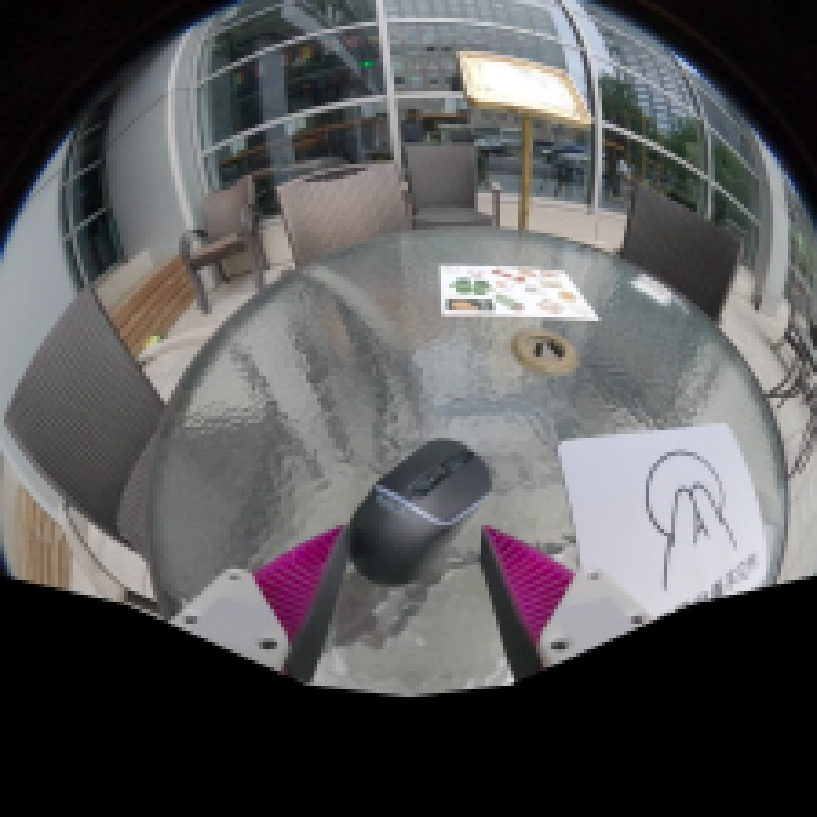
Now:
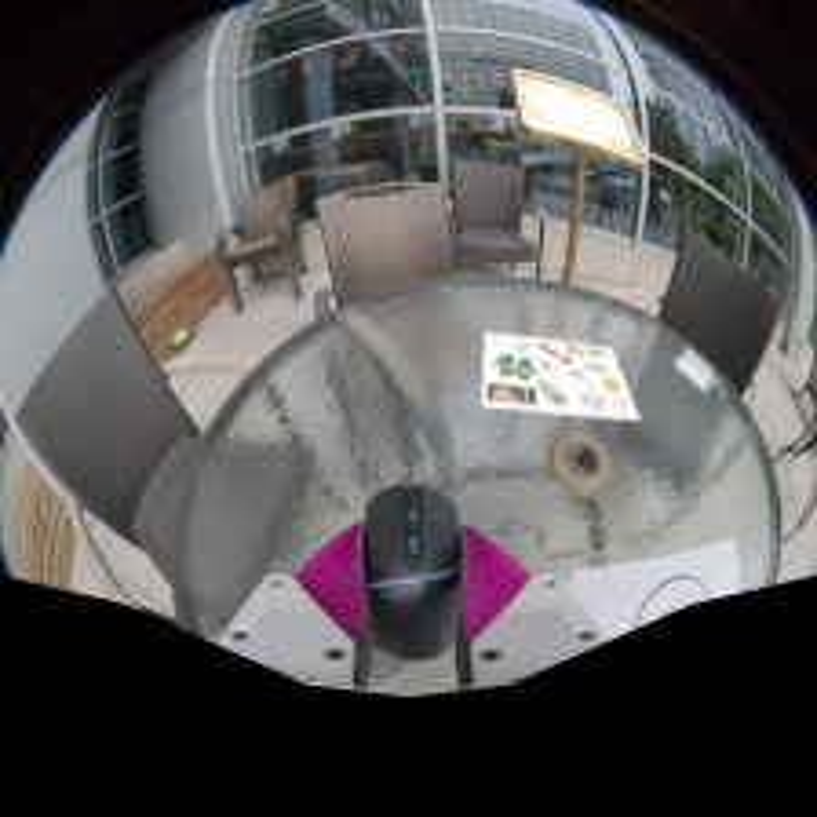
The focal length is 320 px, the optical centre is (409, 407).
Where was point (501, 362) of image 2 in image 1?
[457, 284]
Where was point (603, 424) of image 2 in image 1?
[563, 323]
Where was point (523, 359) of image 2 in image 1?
[479, 281]
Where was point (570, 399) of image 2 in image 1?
[528, 306]
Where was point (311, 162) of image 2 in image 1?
[268, 161]
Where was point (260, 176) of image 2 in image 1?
[219, 179]
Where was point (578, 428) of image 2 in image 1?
[538, 326]
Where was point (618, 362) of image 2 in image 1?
[571, 280]
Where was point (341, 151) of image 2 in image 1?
[296, 147]
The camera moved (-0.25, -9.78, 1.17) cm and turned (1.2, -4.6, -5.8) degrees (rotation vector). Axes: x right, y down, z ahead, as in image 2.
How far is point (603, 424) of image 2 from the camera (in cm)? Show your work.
Match in image 1: (563, 323)
Lens distortion: too large to triangulate
Depth by eye ≈ 33.7 cm
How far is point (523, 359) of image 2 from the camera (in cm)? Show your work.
Match in image 1: (479, 281)
Lens distortion: too large to triangulate
Depth by eye ≈ 42.7 cm
